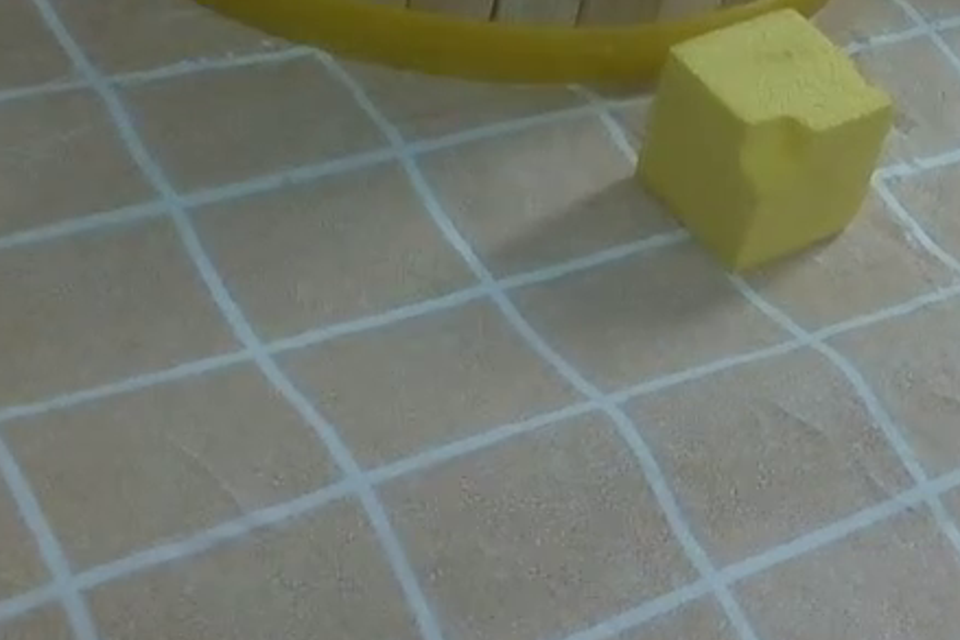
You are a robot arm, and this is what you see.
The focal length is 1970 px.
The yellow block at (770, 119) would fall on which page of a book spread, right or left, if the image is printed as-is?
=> right
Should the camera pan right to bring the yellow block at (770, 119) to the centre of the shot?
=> yes
